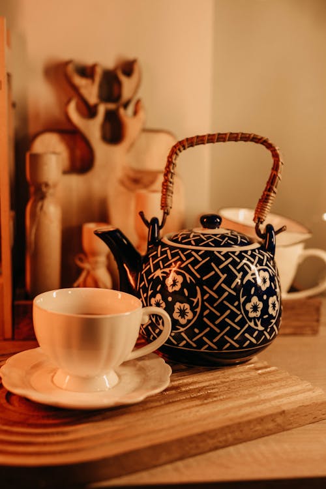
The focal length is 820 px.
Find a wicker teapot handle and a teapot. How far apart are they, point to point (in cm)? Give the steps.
Wicker teapot handle: pixel (224, 139), depth ≈ 79.0 cm
Teapot: pixel (205, 275), depth ≈ 74.0 cm
Offset in the image plane ≈ 13.1 cm
Depth offset = 79.0 - 74.0 = 5.0 cm
Total distance = √(offset in the image plane² + depth offset²) = √(13.1² + 5.0²) = 14.0 cm
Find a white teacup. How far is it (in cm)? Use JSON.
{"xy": [91, 334], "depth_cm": 67.2}
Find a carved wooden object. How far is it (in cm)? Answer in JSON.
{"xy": [106, 156], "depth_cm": 98.8}
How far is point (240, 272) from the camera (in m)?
0.744
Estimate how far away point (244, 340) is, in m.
0.747
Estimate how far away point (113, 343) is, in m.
0.682
